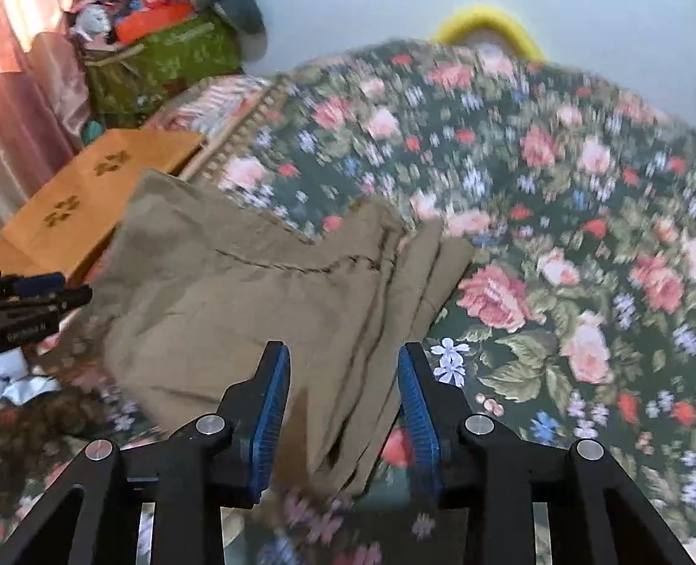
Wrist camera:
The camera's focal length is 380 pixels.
Q: Point to the pants, then give the depth in mm. If something is missing from the image, reply 'unknown'.
A: 255,298, 236 millimetres
Q: Depth estimate for the point at 410,1, please. Use mm.
A: about 983 millimetres
Q: So how far away from us is the point at 366,447 in this picture (mm)?
A: about 163 millimetres
